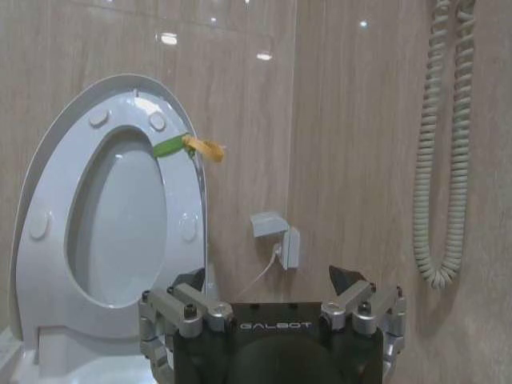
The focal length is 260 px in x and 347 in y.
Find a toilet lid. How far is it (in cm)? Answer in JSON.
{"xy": [110, 224], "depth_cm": 61.0}
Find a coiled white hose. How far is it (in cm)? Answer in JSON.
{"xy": [440, 276], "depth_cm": 31.3}
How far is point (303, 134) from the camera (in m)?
0.847
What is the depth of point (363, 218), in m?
0.512
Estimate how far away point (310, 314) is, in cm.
14.2
